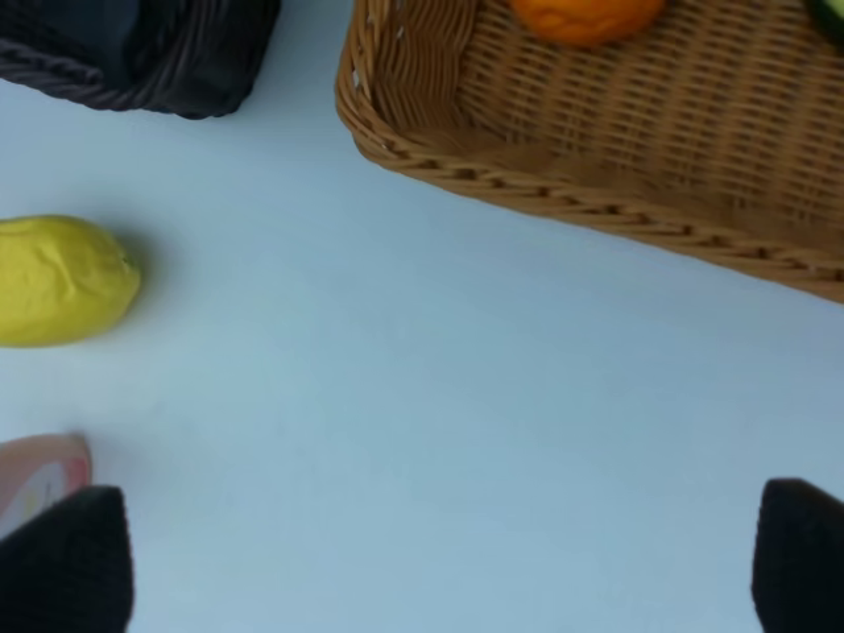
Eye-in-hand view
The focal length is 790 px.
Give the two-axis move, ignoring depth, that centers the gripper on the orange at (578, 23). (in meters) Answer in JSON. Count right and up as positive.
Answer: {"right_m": 0.054, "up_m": 0.063}
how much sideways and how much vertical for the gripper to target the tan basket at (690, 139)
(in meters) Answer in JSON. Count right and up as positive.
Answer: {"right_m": 0.104, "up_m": 0.019}
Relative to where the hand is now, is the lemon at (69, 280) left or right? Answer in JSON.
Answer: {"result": "left"}
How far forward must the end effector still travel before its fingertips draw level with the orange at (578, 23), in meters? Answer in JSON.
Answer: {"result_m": 0.219}
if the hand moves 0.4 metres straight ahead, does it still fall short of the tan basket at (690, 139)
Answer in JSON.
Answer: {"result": false}
